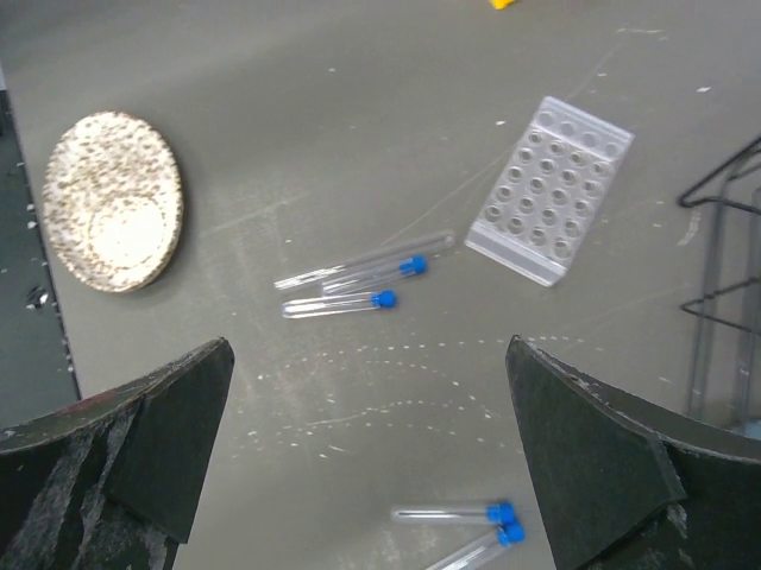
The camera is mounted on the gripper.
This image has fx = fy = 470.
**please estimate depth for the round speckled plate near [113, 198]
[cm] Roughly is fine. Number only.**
39

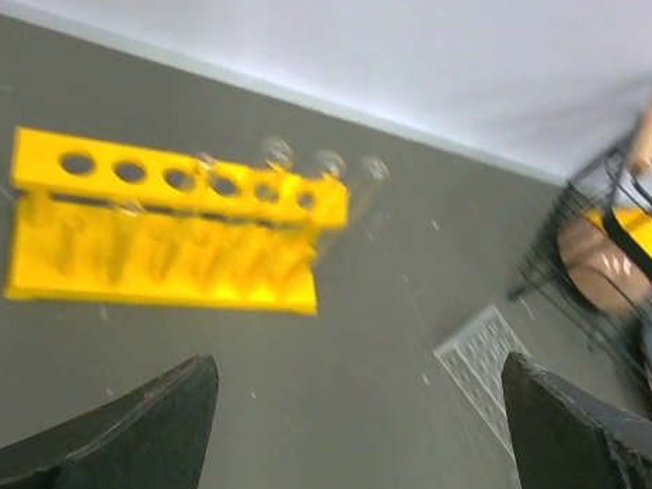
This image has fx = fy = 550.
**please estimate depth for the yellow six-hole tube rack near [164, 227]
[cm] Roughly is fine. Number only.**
43

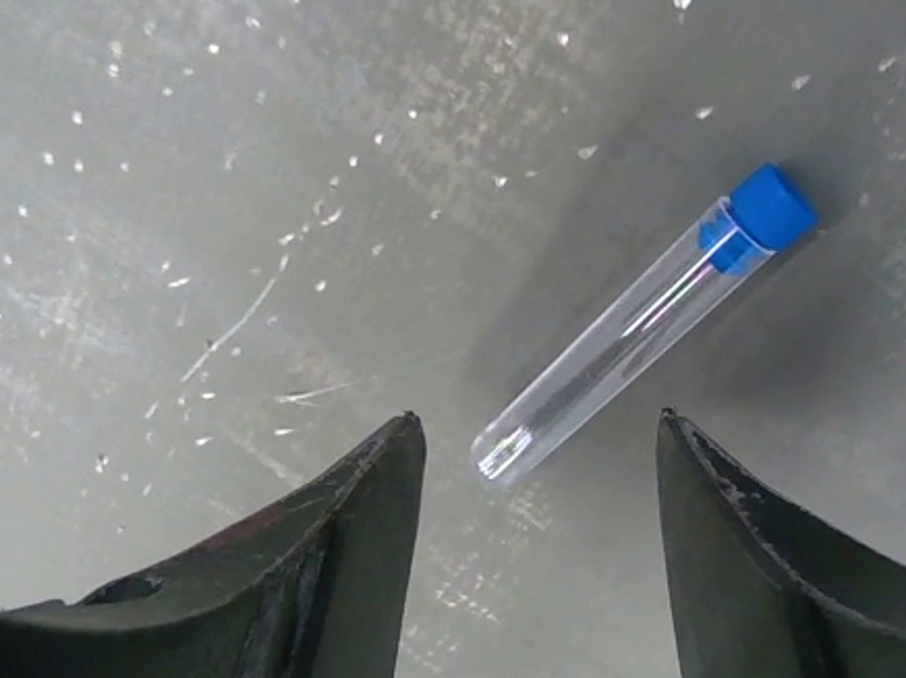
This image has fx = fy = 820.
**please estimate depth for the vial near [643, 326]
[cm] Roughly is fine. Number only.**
15

